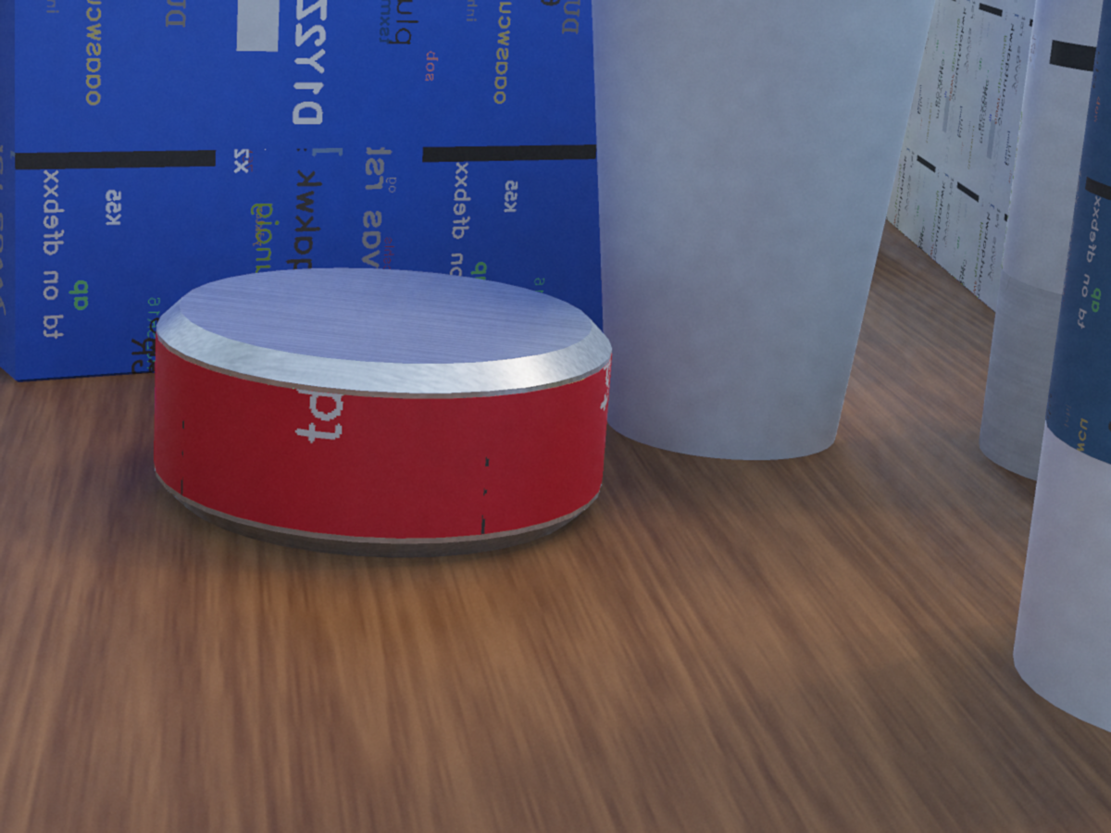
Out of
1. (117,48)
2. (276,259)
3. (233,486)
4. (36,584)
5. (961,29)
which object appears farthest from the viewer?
(961,29)

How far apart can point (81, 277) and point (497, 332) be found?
12.0 cm

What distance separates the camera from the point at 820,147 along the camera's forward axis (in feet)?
1.345

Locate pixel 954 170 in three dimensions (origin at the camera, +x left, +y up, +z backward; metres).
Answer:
(-0.124, 0.076, -0.642)

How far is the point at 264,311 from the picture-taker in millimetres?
381

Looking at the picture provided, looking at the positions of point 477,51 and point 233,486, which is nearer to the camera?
point 233,486

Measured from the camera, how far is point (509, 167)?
19.62 inches

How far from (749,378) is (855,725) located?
13.3cm

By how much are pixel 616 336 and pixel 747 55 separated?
0.229 ft

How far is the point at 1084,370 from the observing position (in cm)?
30.7

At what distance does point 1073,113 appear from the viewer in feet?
1.361

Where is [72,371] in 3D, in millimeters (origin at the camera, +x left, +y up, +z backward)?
(107, 10, -457)

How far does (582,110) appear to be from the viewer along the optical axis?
50.4 centimetres

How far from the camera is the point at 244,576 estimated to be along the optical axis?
347mm

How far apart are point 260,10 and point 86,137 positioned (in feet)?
0.157

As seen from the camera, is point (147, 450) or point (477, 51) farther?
point (477, 51)

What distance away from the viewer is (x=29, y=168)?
440mm
